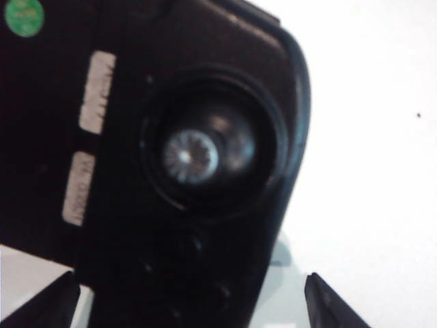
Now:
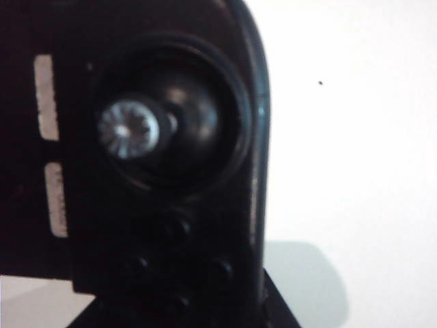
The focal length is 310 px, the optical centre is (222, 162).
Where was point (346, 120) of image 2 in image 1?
out of view
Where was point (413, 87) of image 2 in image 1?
out of view
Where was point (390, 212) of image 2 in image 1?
out of view
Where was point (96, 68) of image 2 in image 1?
moved
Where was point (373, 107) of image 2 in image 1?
out of view
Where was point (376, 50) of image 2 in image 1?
out of view
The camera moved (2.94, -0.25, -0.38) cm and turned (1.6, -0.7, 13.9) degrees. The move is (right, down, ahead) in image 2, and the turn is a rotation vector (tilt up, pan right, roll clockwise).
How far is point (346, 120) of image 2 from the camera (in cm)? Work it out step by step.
Match in image 1: out of view, so can't triangulate
Estimated depth ≈ 9.8 cm
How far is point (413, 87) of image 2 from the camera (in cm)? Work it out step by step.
Match in image 1: out of view, so can't triangulate
Estimated depth ≈ 9.3 cm
